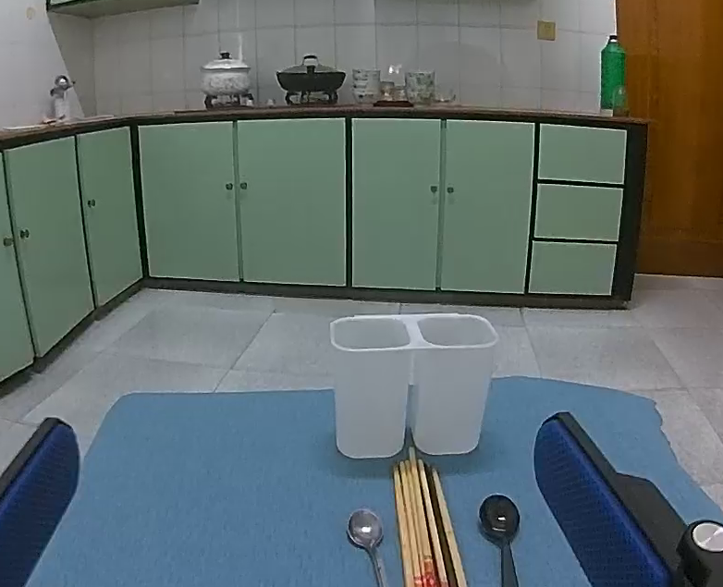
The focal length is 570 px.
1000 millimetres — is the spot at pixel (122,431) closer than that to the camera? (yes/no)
Yes.
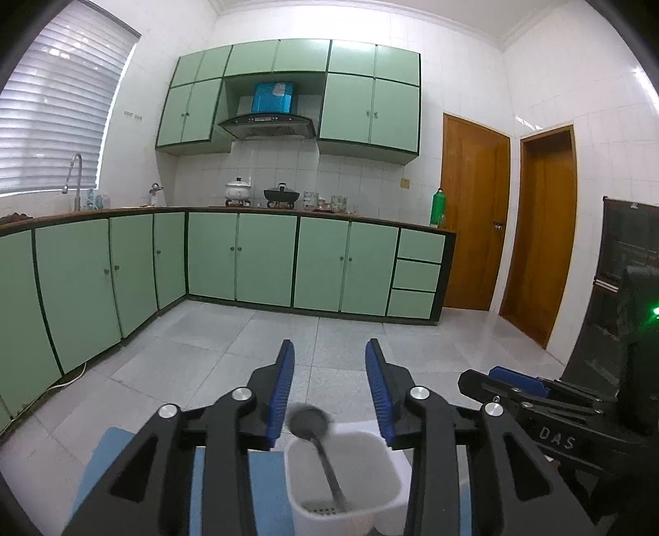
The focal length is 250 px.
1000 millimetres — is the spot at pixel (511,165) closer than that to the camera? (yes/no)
No.
